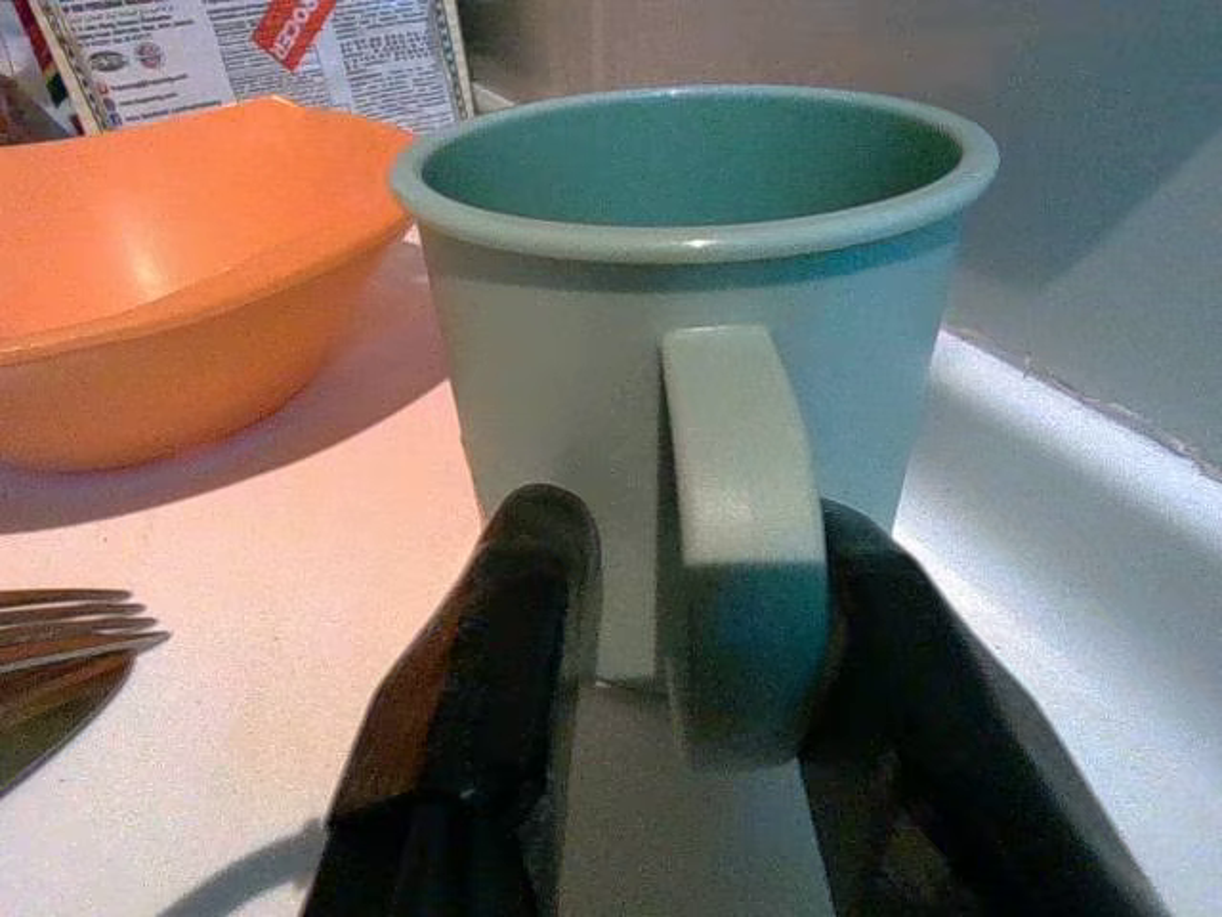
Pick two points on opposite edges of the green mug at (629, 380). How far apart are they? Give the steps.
Actual size ≈ 7.7 cm
Edges: (442, 325), (905, 462)
Apparent size = sqrt((905 - 442)^2 + (462 - 325)^2) = 483 px
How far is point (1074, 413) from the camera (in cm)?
13.5
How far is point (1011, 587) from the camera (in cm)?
14.3
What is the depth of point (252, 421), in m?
0.200
